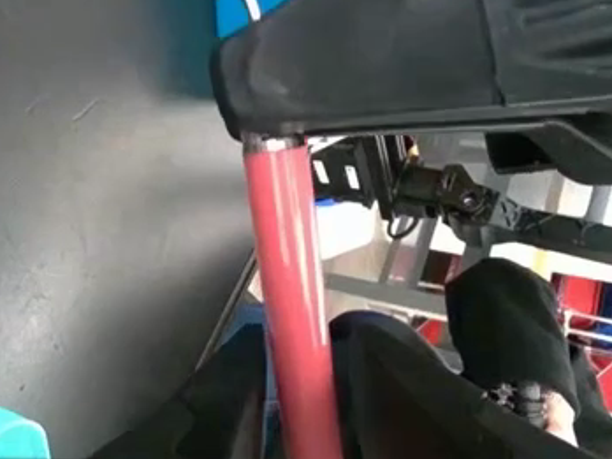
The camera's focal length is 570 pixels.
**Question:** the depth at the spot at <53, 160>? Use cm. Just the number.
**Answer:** 28.9

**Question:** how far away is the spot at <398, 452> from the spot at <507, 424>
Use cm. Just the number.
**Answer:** 1.7

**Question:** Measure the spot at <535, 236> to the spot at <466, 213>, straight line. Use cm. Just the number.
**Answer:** 8.6

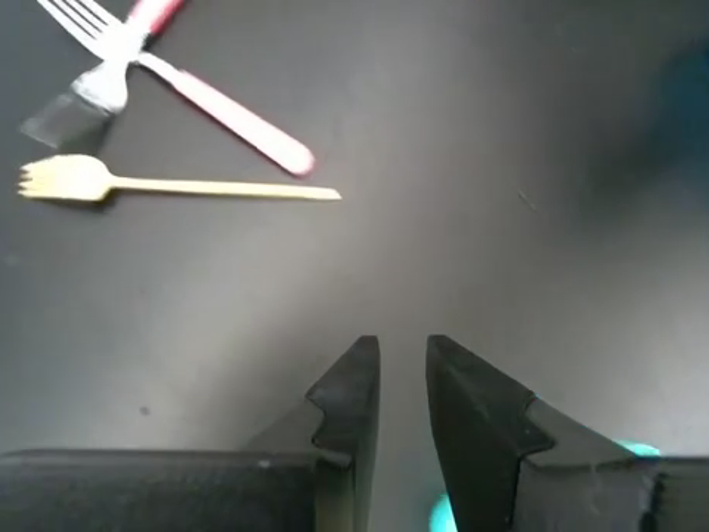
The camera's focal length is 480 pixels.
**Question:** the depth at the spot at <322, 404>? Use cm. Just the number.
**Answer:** 7.1

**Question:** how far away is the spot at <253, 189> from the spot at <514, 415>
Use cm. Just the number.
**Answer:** 25.8

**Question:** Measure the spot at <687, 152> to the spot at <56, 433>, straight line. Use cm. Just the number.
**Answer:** 46.9

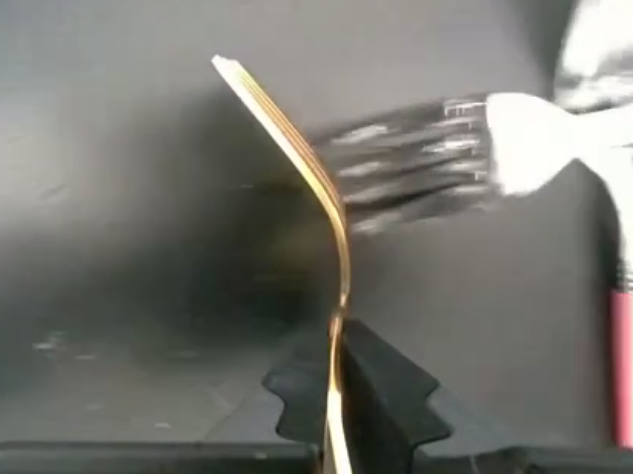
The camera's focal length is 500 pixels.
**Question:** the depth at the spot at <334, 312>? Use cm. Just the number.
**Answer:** 11.9

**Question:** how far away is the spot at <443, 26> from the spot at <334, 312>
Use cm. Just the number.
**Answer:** 7.0

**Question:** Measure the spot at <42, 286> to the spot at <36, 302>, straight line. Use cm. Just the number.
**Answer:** 0.4

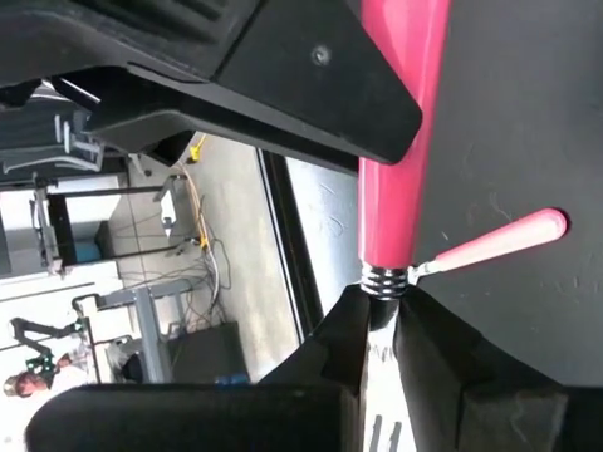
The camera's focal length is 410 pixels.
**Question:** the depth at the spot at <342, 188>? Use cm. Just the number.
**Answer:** 40.2

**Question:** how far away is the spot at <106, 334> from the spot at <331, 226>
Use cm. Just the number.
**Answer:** 296.9

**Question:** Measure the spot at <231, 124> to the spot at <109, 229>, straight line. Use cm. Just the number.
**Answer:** 408.4

